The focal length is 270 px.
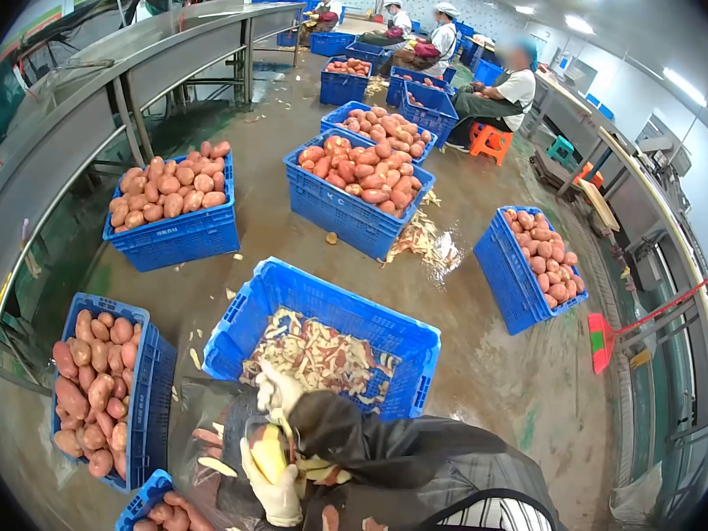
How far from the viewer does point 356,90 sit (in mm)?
1791

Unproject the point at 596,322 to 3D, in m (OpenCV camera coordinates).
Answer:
(1.555, 0.380, 1.190)

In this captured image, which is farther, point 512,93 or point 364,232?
point 512,93

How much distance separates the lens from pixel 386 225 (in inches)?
39.58

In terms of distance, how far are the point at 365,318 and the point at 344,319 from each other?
101 millimetres

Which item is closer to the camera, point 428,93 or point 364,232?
point 364,232

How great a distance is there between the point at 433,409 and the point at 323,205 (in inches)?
36.70

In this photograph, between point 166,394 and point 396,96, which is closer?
point 166,394

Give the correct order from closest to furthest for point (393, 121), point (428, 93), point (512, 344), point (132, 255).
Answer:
1. point (132, 255)
2. point (512, 344)
3. point (393, 121)
4. point (428, 93)

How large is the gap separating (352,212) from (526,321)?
35.82 inches

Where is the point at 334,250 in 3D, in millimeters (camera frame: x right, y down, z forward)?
(-84, -68, 1196)

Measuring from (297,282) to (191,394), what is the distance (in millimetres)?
471

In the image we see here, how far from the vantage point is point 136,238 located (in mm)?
777

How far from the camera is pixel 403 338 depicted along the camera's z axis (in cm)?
84.6

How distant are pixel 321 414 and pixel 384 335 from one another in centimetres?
50.5

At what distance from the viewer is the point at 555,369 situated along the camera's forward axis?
1035 mm

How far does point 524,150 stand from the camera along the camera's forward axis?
7.546 feet

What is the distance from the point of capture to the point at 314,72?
113.74 inches

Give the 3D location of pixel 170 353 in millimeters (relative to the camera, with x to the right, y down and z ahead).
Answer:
(-655, 318, 769)

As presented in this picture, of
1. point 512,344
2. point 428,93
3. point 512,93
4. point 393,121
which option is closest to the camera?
point 512,344

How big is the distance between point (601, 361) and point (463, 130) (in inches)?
75.22

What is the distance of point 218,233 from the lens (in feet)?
3.16

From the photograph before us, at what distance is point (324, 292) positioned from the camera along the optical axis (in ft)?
2.64
